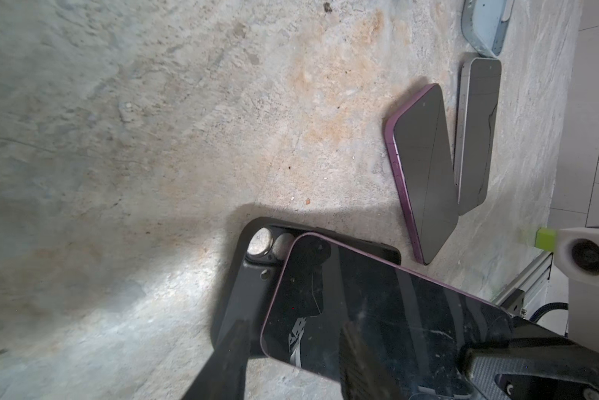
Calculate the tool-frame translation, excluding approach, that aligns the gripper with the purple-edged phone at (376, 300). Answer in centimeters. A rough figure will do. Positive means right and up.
[5, -4]

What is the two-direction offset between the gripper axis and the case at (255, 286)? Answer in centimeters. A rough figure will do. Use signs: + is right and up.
[-2, -2]

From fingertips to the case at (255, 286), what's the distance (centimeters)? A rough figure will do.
5

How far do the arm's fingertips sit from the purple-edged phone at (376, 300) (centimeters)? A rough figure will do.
8

